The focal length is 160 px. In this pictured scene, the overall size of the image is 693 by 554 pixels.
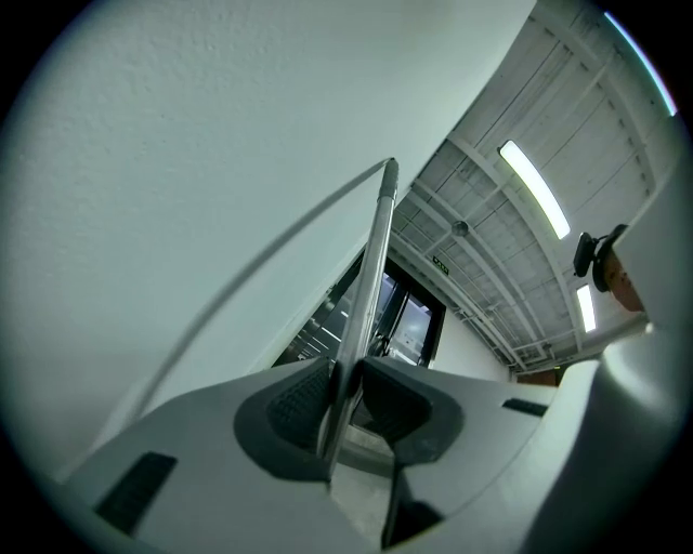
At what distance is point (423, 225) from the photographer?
7.347 feet

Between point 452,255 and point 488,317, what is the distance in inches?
59.78

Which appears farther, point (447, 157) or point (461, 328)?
point (461, 328)

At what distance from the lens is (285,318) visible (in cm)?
50.0

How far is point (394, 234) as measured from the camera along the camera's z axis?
2.42 meters

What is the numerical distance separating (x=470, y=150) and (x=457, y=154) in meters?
0.20

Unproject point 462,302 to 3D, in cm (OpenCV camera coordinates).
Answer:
(206.5, 46.6, 255.9)

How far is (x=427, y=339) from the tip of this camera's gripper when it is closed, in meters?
2.82

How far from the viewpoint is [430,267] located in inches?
97.76

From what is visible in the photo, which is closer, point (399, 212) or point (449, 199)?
point (449, 199)

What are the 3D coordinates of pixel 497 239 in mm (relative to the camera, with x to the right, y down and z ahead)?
(2052, -505, 1747)

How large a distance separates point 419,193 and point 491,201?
0.93 m

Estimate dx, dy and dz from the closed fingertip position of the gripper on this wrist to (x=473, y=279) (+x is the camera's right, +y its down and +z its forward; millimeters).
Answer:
(2090, 0, 2218)

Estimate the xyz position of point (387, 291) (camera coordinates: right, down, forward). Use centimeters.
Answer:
(63.1, 24.2, 255.5)

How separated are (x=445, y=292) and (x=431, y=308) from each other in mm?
388

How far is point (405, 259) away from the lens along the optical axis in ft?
9.28

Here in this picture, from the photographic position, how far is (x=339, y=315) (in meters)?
2.08

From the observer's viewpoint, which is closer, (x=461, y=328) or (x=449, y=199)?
(x=449, y=199)

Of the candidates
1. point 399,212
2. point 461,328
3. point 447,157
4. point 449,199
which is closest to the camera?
point 447,157

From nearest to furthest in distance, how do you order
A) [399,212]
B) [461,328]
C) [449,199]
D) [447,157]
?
[447,157] < [449,199] < [399,212] < [461,328]

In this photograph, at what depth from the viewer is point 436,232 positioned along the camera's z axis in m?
2.19

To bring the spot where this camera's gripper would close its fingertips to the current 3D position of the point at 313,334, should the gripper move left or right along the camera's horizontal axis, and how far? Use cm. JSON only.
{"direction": "left", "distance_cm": 40.6}

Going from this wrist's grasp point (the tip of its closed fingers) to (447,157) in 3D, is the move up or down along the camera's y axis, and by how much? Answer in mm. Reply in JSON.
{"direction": "up", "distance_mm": 1464}

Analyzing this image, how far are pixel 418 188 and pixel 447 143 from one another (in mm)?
673

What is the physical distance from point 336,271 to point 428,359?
92.00 inches

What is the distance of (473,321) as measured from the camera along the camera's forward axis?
9.050 feet

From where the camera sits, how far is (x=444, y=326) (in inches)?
101.19
